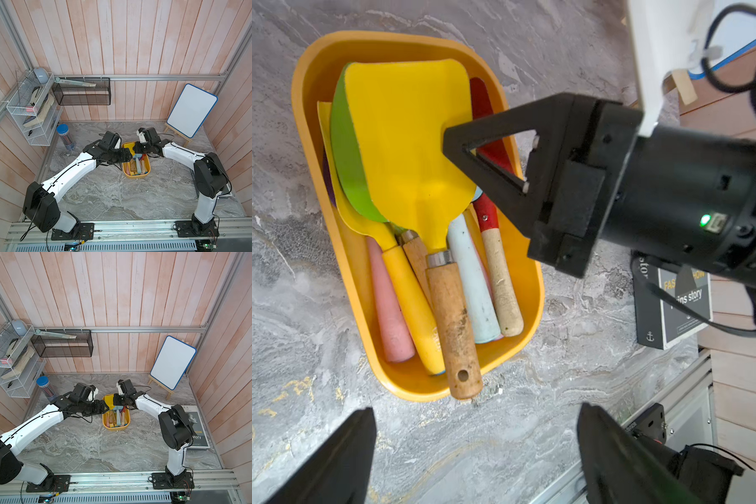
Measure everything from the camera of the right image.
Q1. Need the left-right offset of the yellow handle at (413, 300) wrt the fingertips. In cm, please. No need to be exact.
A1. Left: 5 cm

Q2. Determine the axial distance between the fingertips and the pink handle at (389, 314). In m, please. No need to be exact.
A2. 0.12 m

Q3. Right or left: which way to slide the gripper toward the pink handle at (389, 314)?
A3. Left

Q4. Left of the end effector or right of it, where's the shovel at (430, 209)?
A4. Left

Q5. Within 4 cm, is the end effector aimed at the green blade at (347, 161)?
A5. No

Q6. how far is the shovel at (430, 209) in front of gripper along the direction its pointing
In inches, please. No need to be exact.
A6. 4 in

